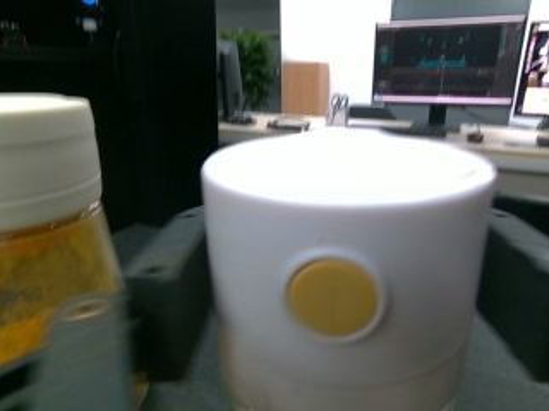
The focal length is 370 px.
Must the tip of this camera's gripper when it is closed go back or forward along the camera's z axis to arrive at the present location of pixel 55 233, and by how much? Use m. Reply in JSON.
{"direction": "forward", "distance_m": 0.032}

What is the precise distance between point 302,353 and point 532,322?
1.77 inches

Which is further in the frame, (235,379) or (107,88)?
(107,88)

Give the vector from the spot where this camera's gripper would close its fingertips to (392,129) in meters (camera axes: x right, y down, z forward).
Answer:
(0.502, -0.344, 1.500)

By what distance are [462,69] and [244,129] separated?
0.979 m

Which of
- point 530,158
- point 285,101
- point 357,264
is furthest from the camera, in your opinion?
point 285,101

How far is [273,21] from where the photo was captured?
369.7 centimetres

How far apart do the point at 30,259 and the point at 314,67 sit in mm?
3746

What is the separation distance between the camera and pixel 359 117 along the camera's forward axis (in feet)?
7.242

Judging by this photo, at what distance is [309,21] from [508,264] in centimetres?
396.5

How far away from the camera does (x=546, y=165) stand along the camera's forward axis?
1186 millimetres

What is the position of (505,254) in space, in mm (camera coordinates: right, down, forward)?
(48, 10, 74)

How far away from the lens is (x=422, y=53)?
1575mm

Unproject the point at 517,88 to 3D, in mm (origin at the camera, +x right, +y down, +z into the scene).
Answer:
(973, -472, 1412)

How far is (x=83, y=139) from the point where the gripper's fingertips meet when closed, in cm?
10.2

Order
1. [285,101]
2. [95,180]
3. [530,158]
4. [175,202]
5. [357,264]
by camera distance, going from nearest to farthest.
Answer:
[357,264]
[95,180]
[530,158]
[175,202]
[285,101]

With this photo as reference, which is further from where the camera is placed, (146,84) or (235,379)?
(146,84)

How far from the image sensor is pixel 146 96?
4.542 feet

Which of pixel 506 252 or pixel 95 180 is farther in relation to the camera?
pixel 95 180

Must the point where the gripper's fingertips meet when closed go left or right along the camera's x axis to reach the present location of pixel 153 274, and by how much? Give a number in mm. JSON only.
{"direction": "left", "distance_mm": 40}

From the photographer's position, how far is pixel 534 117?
1403 mm

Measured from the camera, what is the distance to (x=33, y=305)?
14.0 cm

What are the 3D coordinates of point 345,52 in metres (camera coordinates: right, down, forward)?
(0.678, -1.455, 3.487)

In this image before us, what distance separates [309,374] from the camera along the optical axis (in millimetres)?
63

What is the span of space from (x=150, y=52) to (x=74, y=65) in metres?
0.254

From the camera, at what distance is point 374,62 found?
1.680 metres

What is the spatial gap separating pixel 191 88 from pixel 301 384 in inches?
56.63
